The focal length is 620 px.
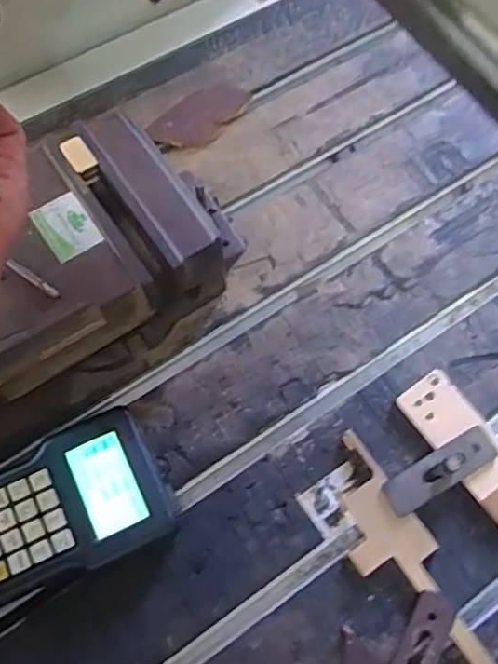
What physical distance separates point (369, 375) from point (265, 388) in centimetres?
9.2

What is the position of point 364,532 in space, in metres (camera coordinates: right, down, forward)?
(0.091, 0.159, 0.483)

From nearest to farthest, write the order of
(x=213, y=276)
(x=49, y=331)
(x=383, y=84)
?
(x=49, y=331) → (x=213, y=276) → (x=383, y=84)

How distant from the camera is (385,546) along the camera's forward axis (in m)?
0.47

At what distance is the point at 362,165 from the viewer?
617mm

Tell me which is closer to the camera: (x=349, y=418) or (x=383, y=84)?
(x=349, y=418)

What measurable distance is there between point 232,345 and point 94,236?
0.15 metres

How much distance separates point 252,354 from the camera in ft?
1.76

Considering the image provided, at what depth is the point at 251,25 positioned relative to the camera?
68.3 cm

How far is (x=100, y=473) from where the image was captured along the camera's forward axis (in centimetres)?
47.5

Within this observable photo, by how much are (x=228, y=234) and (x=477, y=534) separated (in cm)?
32.8

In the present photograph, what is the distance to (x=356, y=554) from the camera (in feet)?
1.55

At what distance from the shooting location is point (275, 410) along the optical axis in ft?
1.71

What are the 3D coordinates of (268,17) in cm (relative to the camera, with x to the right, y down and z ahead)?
(2.2, -34.3, 68.7)

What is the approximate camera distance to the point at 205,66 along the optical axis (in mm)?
654

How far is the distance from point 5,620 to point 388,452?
32.2cm

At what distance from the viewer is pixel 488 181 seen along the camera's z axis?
606 mm

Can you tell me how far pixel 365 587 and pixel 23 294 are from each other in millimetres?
336

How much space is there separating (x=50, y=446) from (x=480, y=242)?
1.385 feet

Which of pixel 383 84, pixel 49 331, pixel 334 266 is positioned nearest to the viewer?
pixel 49 331

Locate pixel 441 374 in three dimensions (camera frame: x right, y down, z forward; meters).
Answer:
(0.163, 0.036, 0.517)

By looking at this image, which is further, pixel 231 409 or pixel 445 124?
pixel 445 124
